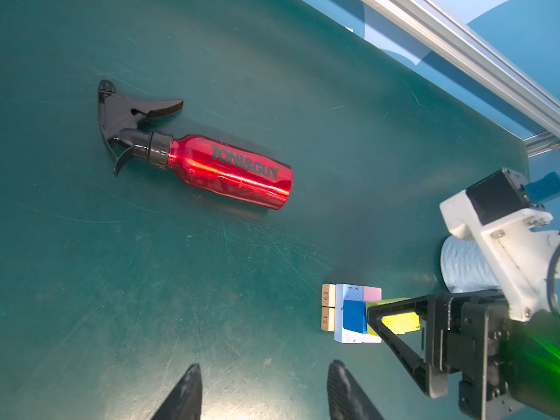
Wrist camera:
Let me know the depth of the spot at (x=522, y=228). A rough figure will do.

0.16 metres.

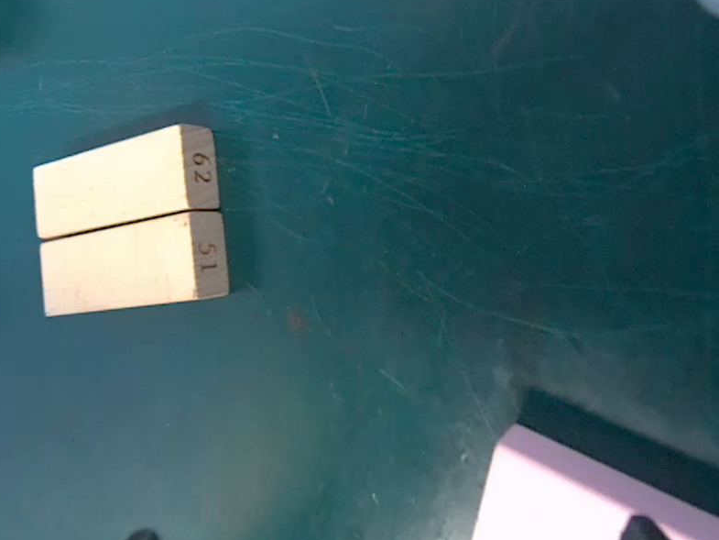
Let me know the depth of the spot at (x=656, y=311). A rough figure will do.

0.14 metres.

